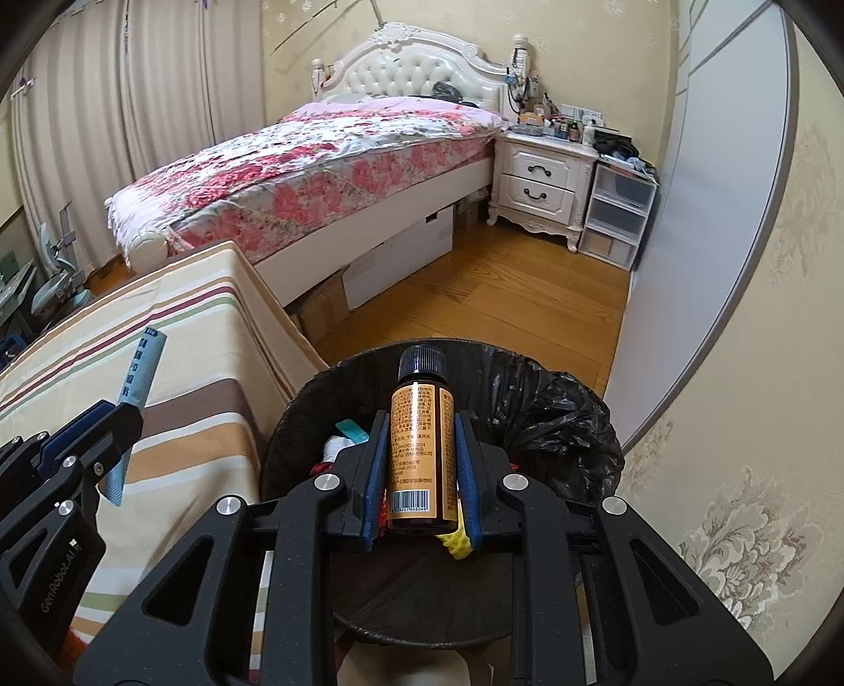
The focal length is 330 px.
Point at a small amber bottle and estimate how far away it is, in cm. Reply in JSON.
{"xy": [421, 449], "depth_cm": 10.0}
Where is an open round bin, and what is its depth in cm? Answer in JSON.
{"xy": [559, 417], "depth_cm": 25.0}
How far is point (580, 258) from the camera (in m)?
1.54
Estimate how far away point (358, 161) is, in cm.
86.1
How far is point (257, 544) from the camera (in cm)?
6.1
